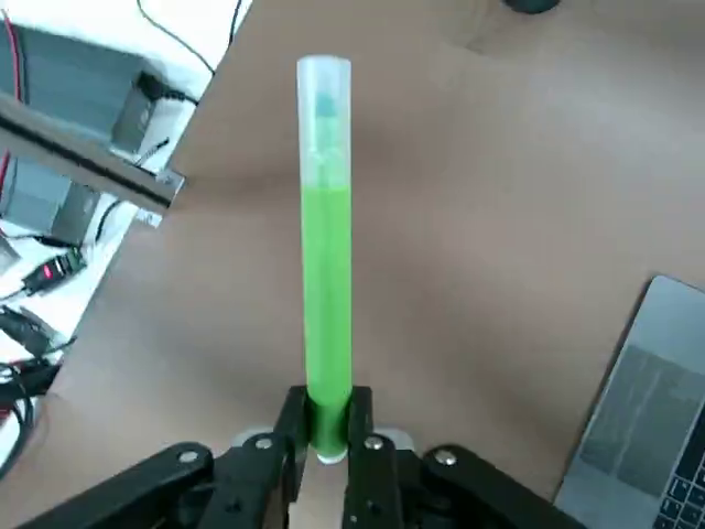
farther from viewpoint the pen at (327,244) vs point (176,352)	point (176,352)
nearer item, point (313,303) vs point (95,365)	point (313,303)
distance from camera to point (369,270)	51.9 cm
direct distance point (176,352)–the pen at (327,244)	48.3 cm
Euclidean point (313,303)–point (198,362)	45.6 cm
